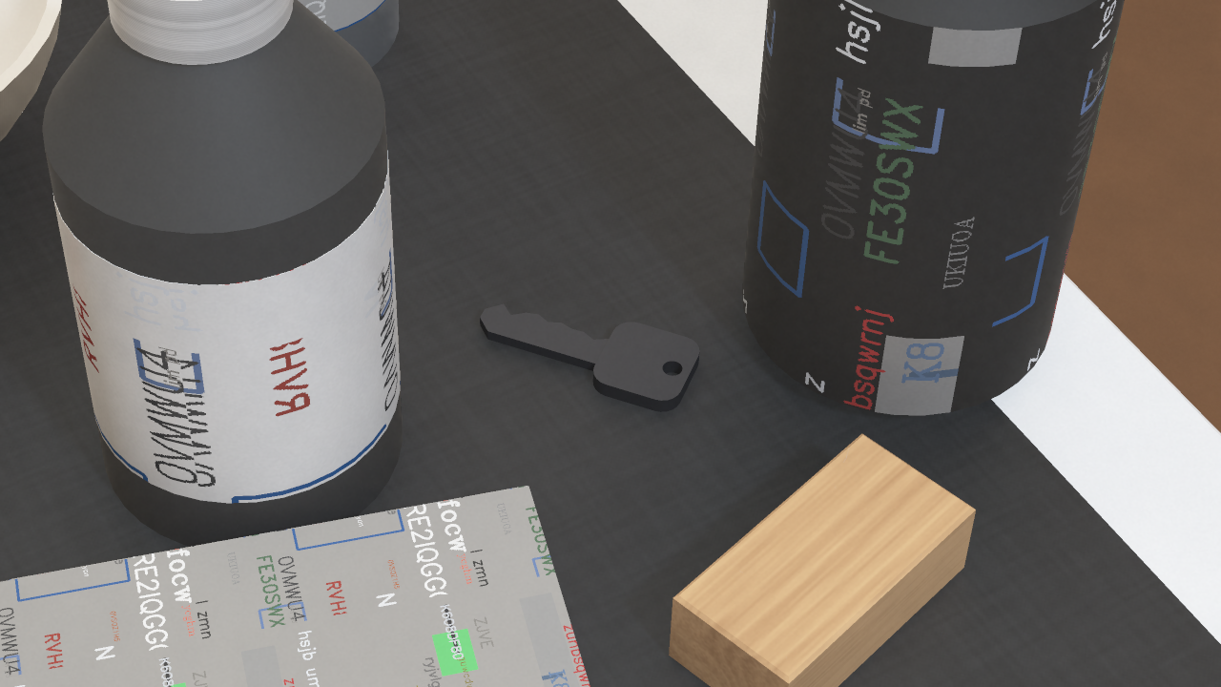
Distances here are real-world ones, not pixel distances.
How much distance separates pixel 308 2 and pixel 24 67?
6.8cm

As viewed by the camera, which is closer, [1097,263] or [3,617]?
[3,617]

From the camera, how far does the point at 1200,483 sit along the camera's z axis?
487mm

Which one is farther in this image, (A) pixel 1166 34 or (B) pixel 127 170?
(A) pixel 1166 34

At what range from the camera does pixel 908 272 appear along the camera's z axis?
0.460m

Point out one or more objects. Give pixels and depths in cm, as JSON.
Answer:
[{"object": "block", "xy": [823, 575], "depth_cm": 44.5}]

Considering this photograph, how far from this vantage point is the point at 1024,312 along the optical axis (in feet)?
1.570

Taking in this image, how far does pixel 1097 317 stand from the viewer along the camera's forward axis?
518 mm

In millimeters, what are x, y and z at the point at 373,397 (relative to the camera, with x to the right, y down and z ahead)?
(-44, 10, 459)

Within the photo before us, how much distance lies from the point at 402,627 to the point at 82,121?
4.15 inches

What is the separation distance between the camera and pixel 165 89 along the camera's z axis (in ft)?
1.322

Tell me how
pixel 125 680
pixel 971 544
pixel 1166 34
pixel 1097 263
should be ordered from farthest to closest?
pixel 1166 34, pixel 1097 263, pixel 971 544, pixel 125 680

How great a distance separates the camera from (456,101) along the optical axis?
558mm

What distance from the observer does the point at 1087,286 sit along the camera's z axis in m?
1.534

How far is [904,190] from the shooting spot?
1.463 ft

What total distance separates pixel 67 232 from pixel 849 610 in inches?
5.94

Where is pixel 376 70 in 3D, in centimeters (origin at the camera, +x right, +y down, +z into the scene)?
(-5.3, -6.2, 56.5)

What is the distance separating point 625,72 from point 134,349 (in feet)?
0.559
